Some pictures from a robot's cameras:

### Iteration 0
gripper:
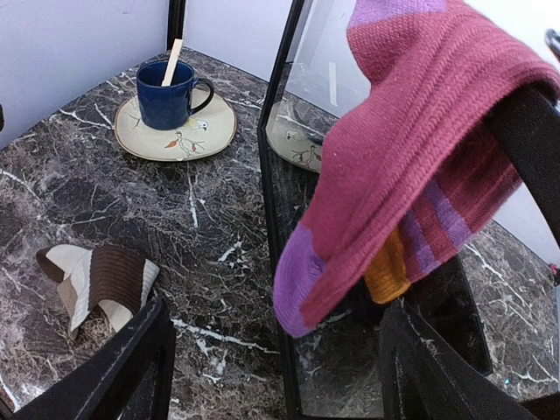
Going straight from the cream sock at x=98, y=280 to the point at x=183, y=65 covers 34.6 centimeters.
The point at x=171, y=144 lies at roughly 42.9 centimeters from the camera.

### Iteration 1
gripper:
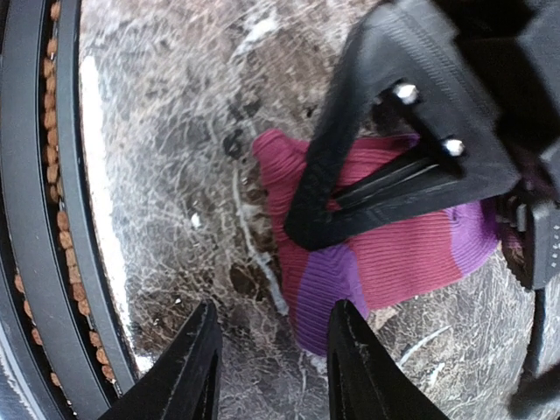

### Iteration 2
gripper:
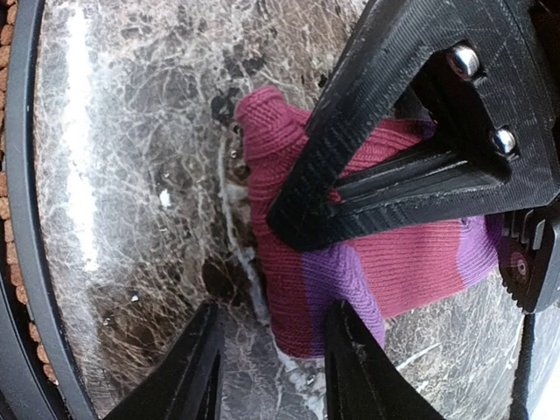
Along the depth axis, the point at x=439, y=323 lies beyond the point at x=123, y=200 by 6.3 centimeters.
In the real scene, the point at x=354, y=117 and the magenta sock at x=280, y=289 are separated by 5.6 centimeters, point to point.

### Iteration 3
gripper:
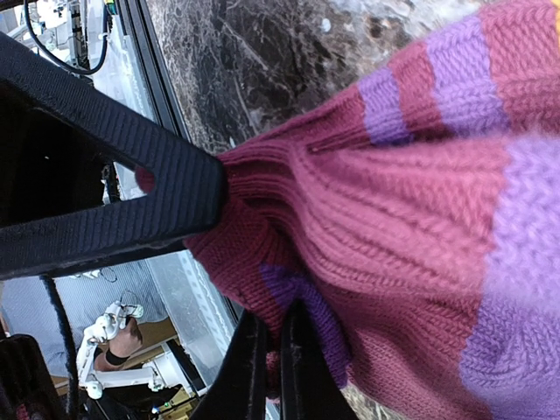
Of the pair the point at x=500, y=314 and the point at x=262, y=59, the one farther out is the point at x=262, y=59.

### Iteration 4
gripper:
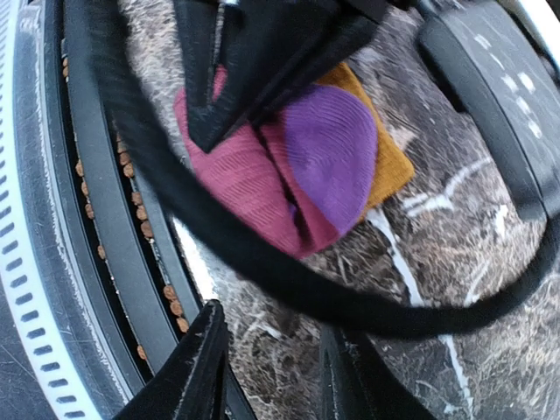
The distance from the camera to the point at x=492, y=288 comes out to 13.7 centimeters.
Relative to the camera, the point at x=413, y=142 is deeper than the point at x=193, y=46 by 4.5 centimeters.
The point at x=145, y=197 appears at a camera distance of 14.1 centimeters.
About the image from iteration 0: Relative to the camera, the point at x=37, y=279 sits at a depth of 27.2 centimeters.

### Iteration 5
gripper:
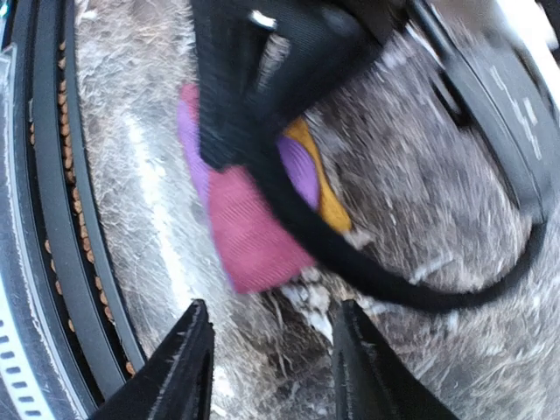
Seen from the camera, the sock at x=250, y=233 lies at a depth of 10.9 centimeters.
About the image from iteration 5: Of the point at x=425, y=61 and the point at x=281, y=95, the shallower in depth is the point at x=281, y=95.
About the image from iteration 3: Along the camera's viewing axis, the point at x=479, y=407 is 4.5 centimeters out.
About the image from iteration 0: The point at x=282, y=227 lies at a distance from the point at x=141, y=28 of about 59.3 centimeters.
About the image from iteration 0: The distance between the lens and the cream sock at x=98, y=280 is 24.1 centimeters.
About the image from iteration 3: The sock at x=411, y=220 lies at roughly 5.0 centimeters from the camera.
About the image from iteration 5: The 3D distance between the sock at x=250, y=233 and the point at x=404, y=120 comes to 11.4 centimeters.
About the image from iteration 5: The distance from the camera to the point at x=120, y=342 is 14.1 centimeters.
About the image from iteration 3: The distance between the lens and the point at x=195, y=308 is 28.1 centimeters.
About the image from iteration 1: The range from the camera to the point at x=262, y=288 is 12.5 centimeters.
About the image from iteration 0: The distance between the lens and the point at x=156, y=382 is 6.8 centimeters.
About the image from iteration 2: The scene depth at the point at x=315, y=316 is 9.0 centimeters.
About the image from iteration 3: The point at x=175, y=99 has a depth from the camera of 15.3 centimeters.
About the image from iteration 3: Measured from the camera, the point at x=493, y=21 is 3.1 centimeters away.
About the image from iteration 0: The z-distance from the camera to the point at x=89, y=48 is 47.1 centimeters.
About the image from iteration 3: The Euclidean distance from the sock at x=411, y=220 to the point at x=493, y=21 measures 3.7 centimeters.
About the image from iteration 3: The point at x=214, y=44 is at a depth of 10.1 centimeters.
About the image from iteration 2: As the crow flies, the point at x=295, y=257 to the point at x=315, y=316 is 2.1 centimeters.
